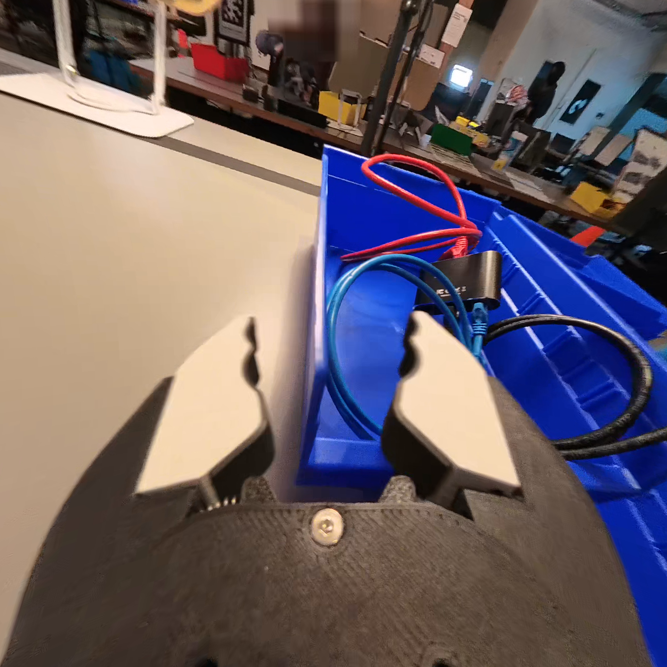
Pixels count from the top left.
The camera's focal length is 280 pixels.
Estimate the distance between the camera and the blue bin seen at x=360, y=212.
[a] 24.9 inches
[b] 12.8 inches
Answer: b
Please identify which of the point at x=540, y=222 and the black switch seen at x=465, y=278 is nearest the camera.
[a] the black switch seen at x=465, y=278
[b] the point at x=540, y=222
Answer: a
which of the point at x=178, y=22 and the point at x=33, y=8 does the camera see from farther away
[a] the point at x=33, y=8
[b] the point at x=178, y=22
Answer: b
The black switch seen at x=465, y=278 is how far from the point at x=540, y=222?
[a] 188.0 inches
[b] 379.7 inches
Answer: a
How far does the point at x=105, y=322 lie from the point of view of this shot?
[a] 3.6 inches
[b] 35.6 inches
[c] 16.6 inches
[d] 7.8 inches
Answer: d
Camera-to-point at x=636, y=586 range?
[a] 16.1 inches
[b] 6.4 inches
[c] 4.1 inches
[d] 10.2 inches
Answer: b
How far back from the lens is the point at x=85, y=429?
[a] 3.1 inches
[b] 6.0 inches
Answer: b
